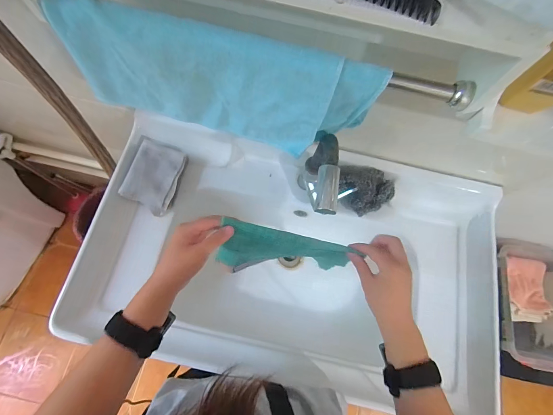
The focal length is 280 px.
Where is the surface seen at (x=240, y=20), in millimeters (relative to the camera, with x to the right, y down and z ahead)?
(-52, -268, 405)

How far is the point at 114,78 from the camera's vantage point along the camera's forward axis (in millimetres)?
392

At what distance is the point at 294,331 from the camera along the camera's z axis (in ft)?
2.031

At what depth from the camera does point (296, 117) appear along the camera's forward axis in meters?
0.373

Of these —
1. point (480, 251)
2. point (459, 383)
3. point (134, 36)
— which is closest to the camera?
point (134, 36)

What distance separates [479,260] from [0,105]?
1.411 meters

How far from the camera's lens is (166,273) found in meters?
0.341

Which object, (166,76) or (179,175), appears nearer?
(166,76)

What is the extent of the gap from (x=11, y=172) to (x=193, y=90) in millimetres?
1049

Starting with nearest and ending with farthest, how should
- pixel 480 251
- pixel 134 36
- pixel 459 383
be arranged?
1. pixel 134 36
2. pixel 459 383
3. pixel 480 251

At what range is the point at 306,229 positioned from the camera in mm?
665

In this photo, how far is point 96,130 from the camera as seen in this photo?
121.0cm

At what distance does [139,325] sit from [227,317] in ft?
1.021

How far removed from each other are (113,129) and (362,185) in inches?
45.83

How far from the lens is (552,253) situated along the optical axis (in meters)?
0.819

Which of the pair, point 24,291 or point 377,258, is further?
point 24,291

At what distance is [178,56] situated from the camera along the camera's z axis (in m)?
0.328

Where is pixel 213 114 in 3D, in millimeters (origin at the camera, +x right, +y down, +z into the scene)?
(-93, -139, 419)

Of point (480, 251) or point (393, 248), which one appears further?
point (480, 251)

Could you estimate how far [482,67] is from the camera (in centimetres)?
31.2

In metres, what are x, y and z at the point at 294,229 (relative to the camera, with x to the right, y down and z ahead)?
(0.043, 0.052, 0.669)

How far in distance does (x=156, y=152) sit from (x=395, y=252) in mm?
505

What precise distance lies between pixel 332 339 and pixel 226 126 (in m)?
0.475
